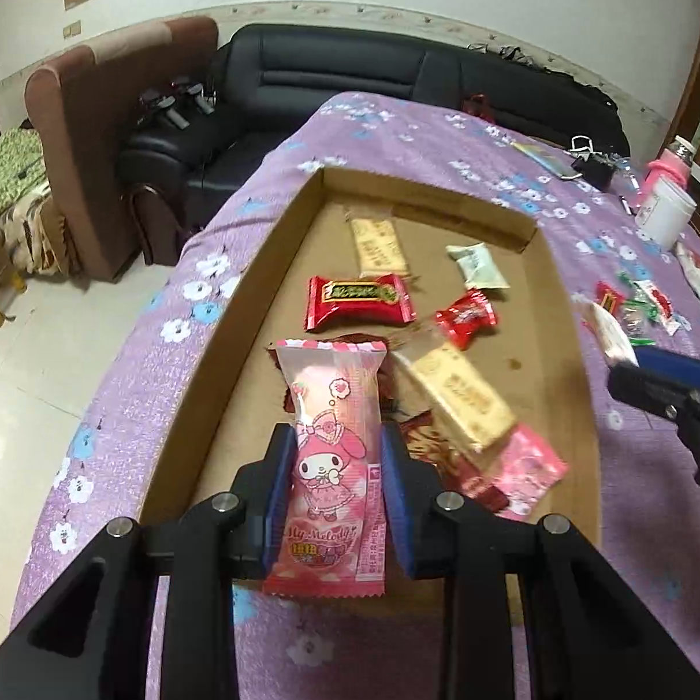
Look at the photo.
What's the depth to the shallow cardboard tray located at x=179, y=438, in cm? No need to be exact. 14 centimeters.
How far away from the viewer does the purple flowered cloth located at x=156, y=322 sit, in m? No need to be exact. 0.21 meters.
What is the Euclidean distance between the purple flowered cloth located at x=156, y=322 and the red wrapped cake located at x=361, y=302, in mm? 131 millimeters.
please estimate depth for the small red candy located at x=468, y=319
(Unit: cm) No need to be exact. 22 centimeters.
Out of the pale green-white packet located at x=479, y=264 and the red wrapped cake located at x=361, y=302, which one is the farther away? The pale green-white packet.
